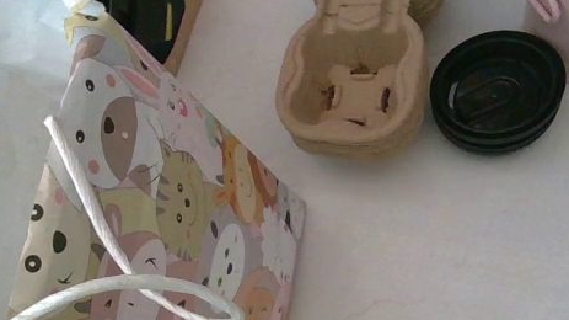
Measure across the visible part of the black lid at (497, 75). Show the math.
True span ≈ 9.2 cm
Endpoints: (497, 31), (497, 153)
Span in the image = 153 − 31 = 122 px
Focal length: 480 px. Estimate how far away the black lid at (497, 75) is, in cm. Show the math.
Depth = focal length × true span ÷ span in the image = 480 × 9.2 ÷ 122 = 36.2 cm
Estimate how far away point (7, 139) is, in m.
0.278
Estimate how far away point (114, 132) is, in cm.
18.9
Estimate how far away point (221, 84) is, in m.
0.491
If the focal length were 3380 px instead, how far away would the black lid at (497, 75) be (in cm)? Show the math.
Depth = focal length × true span ÷ span in the image = 3380 × 9.2 ÷ 122 = 254.9 cm
